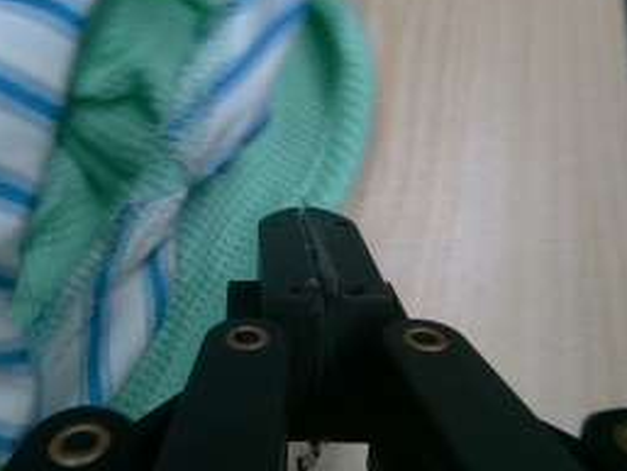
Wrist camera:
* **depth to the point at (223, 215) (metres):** 0.115
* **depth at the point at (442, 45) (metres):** 0.155
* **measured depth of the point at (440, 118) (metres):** 0.145
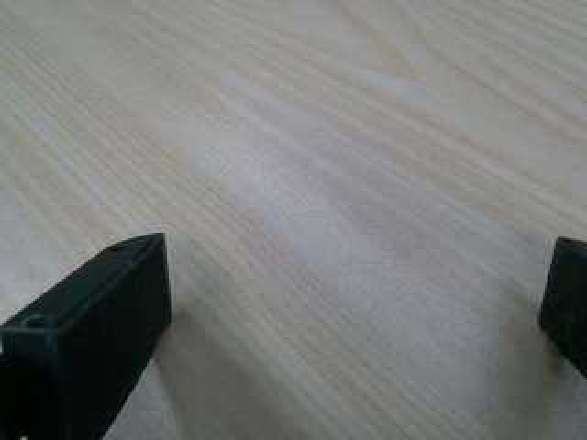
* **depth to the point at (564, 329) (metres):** 0.075
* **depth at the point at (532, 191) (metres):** 0.111
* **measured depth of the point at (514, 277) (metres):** 0.100
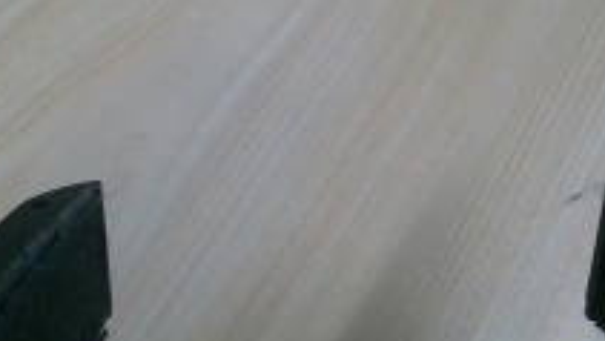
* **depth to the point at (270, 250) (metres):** 0.146
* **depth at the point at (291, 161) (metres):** 0.156
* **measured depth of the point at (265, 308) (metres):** 0.140
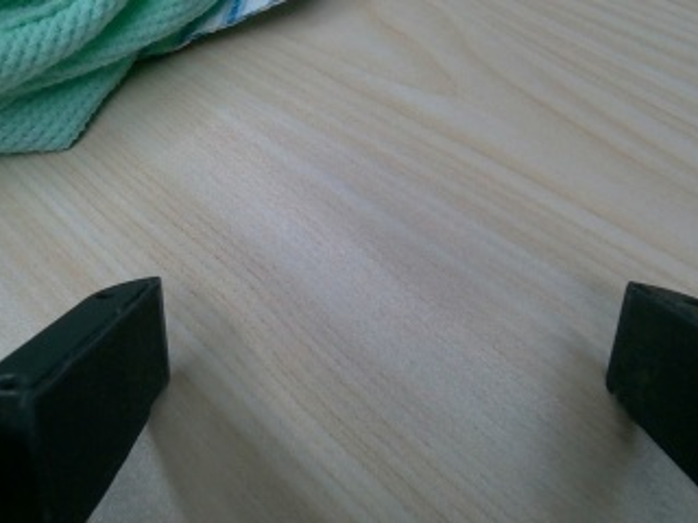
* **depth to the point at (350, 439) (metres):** 0.092
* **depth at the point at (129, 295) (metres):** 0.071
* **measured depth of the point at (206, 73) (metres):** 0.137
